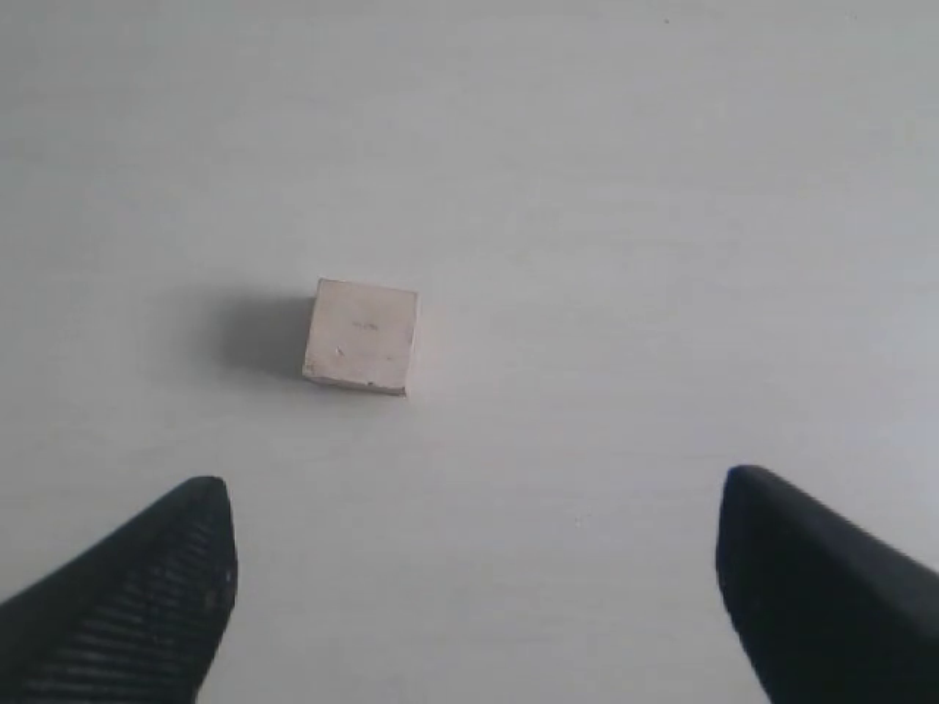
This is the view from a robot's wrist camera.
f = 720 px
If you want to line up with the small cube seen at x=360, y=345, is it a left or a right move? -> left
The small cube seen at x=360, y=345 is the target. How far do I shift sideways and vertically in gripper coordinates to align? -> Left 4.1 centimeters, down 3.2 centimeters
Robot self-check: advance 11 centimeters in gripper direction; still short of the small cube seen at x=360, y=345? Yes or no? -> Yes
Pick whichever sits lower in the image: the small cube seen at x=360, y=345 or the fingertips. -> The fingertips
